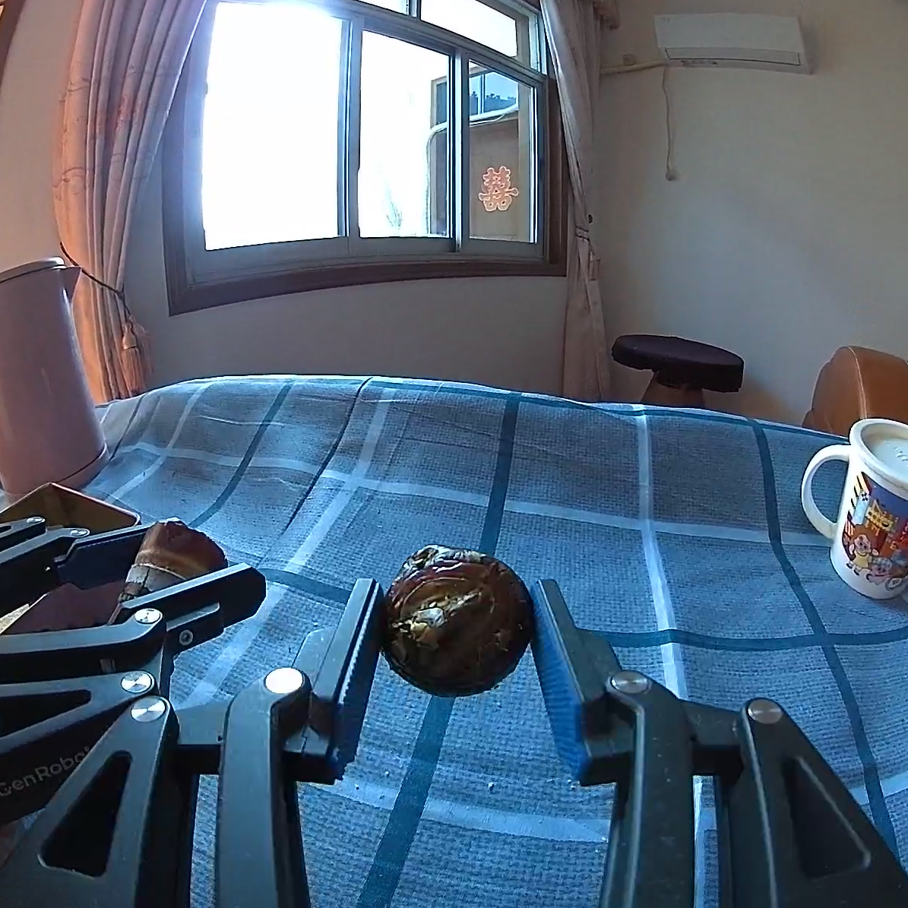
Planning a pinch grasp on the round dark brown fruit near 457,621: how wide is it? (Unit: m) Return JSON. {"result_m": 0.035}
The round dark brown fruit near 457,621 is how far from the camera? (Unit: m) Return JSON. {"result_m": 0.100}
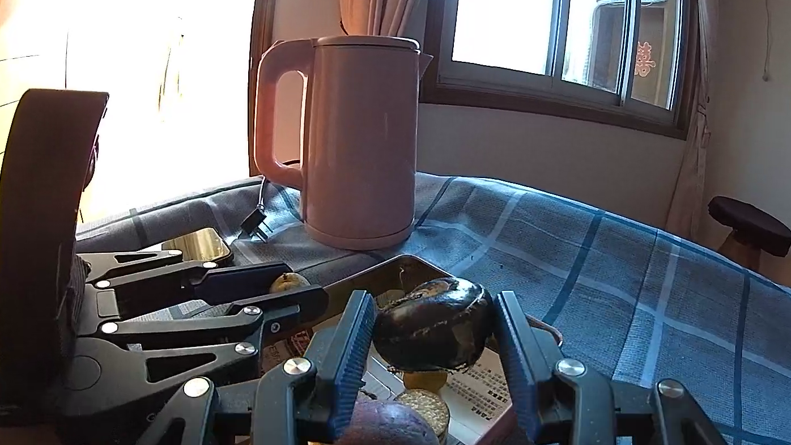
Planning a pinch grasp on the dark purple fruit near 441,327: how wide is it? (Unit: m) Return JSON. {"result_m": 0.038}
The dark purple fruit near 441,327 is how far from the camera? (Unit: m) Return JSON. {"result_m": 0.098}
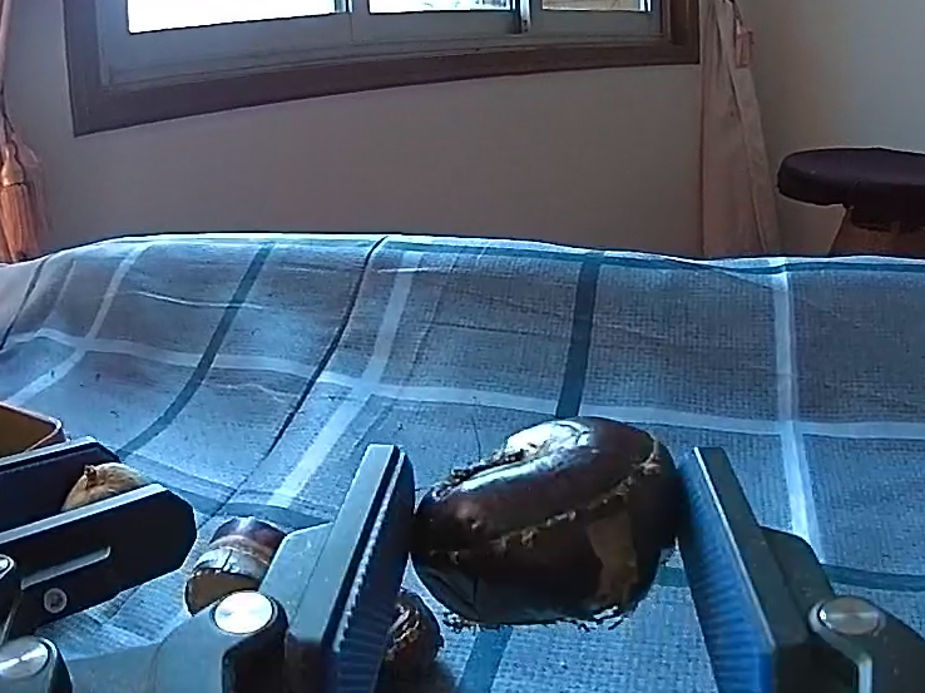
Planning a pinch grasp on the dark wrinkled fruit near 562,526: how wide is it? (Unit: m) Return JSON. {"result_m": 0.039}
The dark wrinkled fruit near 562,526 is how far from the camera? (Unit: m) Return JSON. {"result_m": 0.098}
